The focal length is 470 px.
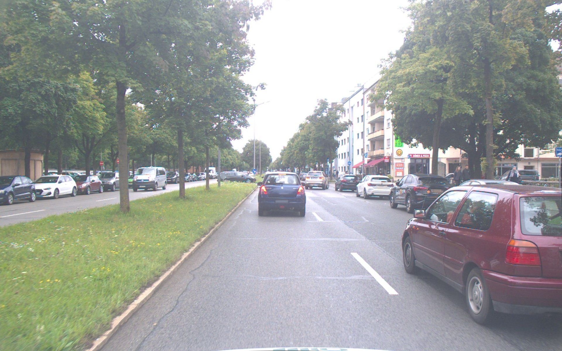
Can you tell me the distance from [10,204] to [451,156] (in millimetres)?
55699

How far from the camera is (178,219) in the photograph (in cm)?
1210

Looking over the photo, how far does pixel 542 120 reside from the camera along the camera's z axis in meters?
32.0

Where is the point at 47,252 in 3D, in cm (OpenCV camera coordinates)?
(-349, 111, 691)

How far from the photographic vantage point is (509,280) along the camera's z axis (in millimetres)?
4355

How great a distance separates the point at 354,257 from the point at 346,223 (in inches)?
233

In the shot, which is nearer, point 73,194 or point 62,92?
point 62,92

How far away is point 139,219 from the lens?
38.1 feet

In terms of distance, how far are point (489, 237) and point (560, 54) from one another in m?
11.9

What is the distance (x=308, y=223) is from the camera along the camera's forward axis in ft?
47.3

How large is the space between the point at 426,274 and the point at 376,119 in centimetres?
6763

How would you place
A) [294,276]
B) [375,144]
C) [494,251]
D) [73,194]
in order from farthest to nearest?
[375,144], [73,194], [294,276], [494,251]

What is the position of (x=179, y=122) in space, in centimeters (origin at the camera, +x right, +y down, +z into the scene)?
(-393, -175, 1746)

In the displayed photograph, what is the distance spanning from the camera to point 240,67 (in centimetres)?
1945

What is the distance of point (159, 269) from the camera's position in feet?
21.2

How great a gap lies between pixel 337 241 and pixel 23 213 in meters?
13.7

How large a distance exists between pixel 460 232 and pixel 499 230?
105 cm

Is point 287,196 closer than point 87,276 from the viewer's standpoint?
No

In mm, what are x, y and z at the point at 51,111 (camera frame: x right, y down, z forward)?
(-13681, -3419, 27606)

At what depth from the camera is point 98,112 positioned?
125ft

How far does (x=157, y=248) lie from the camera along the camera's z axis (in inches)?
307

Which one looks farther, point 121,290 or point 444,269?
point 444,269

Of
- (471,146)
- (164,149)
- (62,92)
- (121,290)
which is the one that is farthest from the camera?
(164,149)
